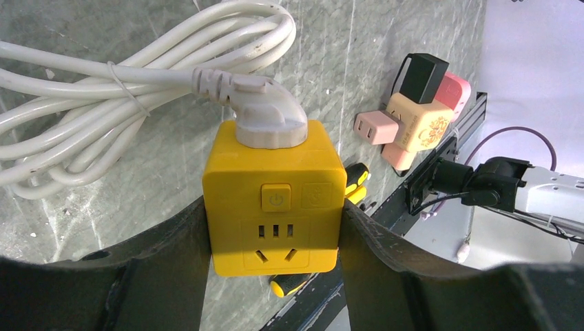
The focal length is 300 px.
A helper must lay a rope straight from the camera to one object. Which requires the shortest rope, the pink plug near (376, 127) or the white plug near (270, 120)? Answer in JSON.
Answer:
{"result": "the white plug"}
With focus locked on the white plug near (270, 120), does the pink plug near (376, 127) sit in front of the focus or behind the focus? Answer in JSON.
Answer:
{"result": "behind the focus"}
If columns are counted from the image's right edge, is the white plug near (270, 120)'s column number minus the pink plug near (376, 127)'s positive or negative? Answer in JSON.
Answer:
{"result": "positive"}
In the camera image, is it false that the pink plug near (376, 127) isn't on the white plug near (270, 120)'s right? Answer in JSON.
Answer:
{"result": "yes"}
